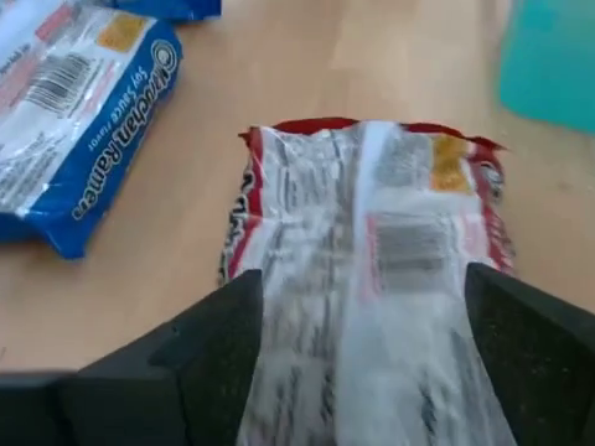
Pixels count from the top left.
Determine the axial distance between the fingertips and the packet at (366, 273).

2.1 cm

Give the lateral move that would center the gripper on the packet at (366, 273).

0.3 cm right

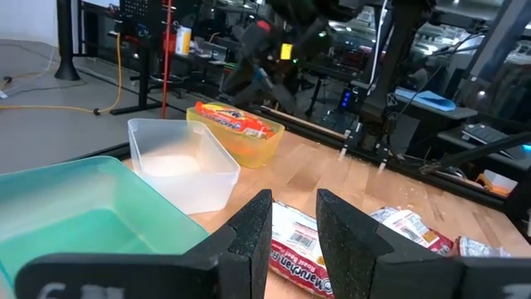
Determine the axial distance between the fingertips and the yellow plastic bin at (248, 145).

38.7 cm

Give the lateral move that would center the gripper on the yellow plastic bin at (248, 145).

4.9 cm left

